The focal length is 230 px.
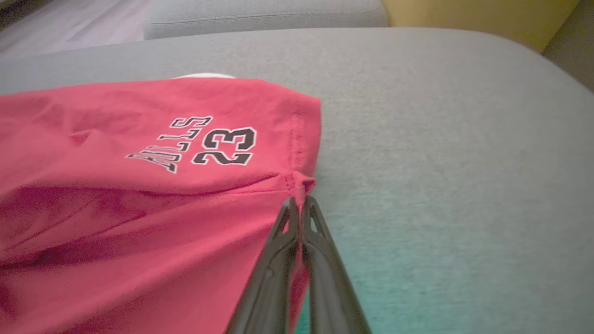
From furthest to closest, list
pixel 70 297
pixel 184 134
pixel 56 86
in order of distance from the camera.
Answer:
pixel 56 86 → pixel 184 134 → pixel 70 297

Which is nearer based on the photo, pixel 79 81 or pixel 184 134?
pixel 184 134

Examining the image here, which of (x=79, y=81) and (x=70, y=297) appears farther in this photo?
(x=79, y=81)

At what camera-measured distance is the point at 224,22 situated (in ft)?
1.527

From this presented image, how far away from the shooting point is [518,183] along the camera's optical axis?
0.488 ft

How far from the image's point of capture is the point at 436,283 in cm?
11.9

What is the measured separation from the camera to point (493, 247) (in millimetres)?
127

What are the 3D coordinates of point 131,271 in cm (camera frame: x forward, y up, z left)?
(11.4, -4.4, 8.4)

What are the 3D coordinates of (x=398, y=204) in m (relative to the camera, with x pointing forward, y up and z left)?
(0.141, -0.012, -0.063)

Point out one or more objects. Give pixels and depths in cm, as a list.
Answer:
- grey cushion (441,138): 17.0 cm
- red shorts (138,185): 11.4 cm

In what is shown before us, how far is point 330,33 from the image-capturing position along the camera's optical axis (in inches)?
11.45

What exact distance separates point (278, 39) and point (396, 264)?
28.2cm

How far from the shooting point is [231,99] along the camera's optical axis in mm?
154

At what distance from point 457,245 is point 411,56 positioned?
21.3 cm

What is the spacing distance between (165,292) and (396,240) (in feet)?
0.403

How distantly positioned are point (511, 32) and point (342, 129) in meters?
0.516

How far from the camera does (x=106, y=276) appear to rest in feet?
0.373

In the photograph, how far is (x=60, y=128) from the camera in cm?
14.6
